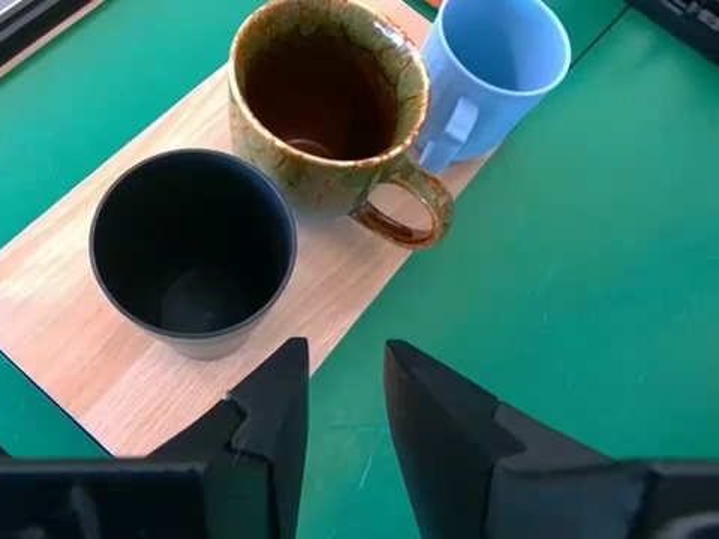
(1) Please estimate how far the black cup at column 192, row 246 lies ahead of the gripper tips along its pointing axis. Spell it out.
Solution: Seventeen centimetres.
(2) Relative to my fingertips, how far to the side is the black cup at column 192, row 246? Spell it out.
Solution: Left seven centimetres.
